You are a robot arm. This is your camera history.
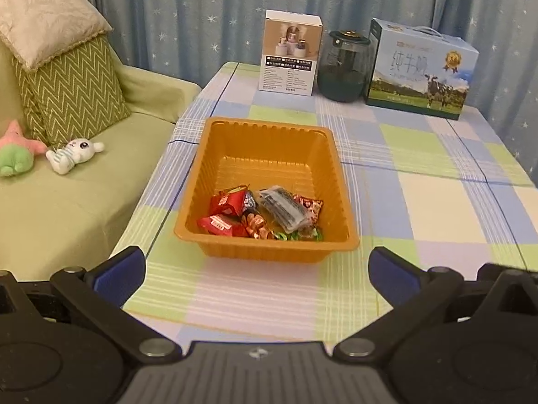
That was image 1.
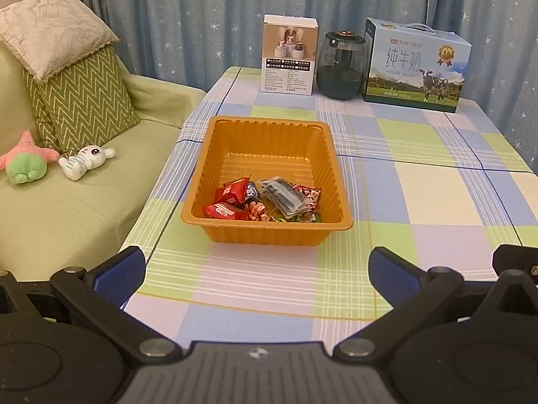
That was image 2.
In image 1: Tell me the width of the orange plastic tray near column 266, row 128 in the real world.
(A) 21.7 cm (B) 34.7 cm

(A)

